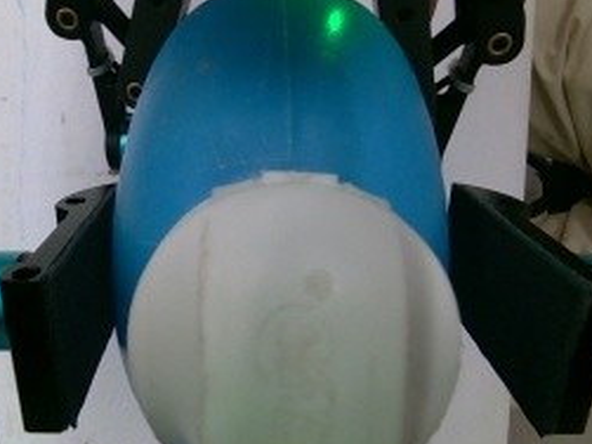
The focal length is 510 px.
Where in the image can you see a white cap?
[296, 324]

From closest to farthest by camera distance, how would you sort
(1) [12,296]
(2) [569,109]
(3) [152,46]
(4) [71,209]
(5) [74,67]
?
1. (1) [12,296]
2. (4) [71,209]
3. (3) [152,46]
4. (5) [74,67]
5. (2) [569,109]

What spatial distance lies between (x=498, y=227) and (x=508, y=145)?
238mm

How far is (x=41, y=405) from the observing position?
7.4 cm

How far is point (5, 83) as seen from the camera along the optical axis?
11.50 inches

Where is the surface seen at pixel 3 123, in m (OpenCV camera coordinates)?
(-0.179, -0.060, 0.293)

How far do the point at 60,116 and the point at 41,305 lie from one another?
26.1 cm

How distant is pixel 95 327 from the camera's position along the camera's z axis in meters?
0.086

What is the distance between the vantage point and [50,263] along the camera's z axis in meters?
0.072

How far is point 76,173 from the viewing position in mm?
298

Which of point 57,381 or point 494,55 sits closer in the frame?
point 57,381

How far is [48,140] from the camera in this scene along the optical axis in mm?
295

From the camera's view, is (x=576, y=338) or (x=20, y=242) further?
(x=20, y=242)

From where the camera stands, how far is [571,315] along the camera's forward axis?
7.7 cm

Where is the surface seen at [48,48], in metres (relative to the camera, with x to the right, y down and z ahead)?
(-0.150, -0.105, 0.292)

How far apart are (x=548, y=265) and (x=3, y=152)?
1.009 ft

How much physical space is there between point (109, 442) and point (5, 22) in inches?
10.45

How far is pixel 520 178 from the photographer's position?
31.1 cm
